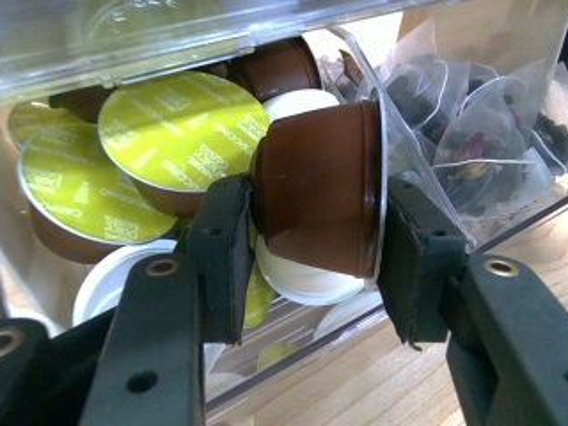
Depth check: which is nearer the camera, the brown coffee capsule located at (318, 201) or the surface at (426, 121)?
The brown coffee capsule located at (318, 201).

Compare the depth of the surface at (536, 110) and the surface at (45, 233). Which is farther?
The surface at (536, 110).

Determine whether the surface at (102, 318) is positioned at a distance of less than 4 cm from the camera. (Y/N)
N.

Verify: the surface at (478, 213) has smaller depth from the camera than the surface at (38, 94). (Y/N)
N.

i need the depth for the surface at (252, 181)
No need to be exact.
10 cm.

